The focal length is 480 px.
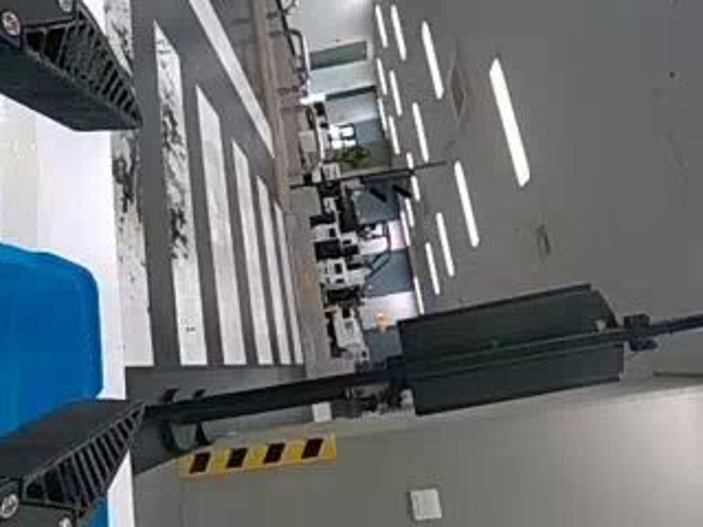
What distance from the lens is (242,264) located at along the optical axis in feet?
13.914

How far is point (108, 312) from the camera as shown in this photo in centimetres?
60.0

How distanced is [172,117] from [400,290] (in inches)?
222.64

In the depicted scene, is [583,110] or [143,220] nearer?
[143,220]

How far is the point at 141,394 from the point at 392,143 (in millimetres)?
6235

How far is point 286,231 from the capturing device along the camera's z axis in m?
7.089

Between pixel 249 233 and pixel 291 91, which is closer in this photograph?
pixel 249 233

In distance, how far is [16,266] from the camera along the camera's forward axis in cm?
36.8

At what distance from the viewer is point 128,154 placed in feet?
7.732

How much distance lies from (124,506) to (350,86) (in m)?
8.061

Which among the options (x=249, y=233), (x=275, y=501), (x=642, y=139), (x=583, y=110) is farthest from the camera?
(x=249, y=233)

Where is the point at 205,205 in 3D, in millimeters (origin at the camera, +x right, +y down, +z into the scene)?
(-1086, -432, 3466)

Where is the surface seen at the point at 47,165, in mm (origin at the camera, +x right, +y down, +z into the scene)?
(-353, -114, 525)

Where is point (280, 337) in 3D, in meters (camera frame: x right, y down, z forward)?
(-0.812, 0.828, 5.337)

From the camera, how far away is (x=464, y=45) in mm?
5774

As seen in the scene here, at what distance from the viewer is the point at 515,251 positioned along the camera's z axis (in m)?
5.329

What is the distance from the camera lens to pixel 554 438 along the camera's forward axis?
2225mm

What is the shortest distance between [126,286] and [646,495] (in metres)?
2.481

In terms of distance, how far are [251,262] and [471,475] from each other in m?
2.959

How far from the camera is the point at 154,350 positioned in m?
2.301

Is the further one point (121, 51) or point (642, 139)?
point (642, 139)

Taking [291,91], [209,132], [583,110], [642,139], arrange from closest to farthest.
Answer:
[642,139], [583,110], [209,132], [291,91]

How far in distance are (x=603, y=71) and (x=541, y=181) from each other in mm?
1340
